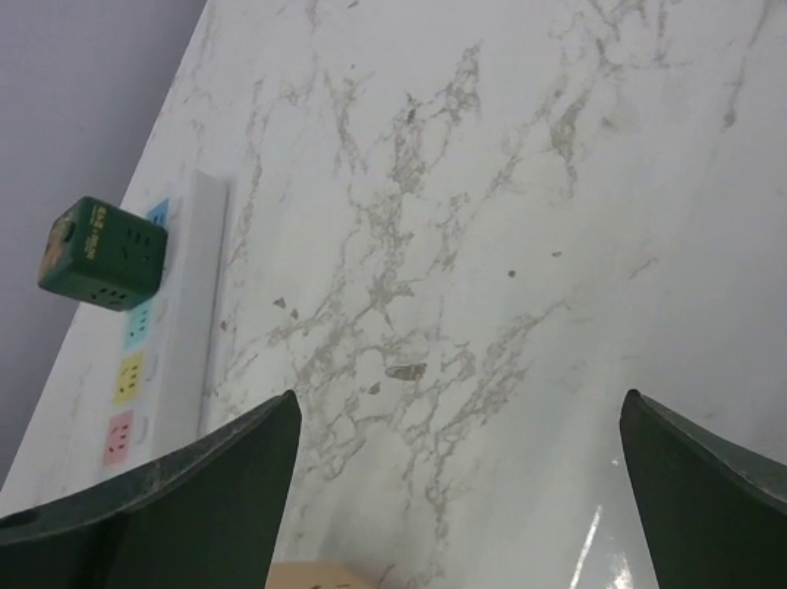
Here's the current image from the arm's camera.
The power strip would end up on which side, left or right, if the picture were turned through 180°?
Right.
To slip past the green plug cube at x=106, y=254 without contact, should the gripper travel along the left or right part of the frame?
Right.
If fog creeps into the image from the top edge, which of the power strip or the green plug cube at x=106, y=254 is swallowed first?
The green plug cube.
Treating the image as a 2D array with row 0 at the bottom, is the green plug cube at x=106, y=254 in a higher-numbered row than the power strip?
Yes.
